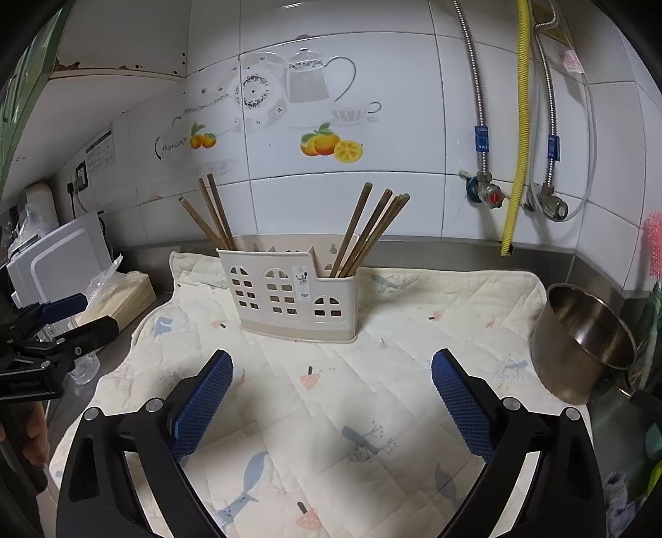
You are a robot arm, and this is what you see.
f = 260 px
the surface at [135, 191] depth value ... 45.5 centimetres.
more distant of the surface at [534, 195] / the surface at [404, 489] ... The surface at [534, 195].
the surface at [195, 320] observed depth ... 41.8 centimetres.
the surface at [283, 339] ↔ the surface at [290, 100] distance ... 38.2 centimetres.
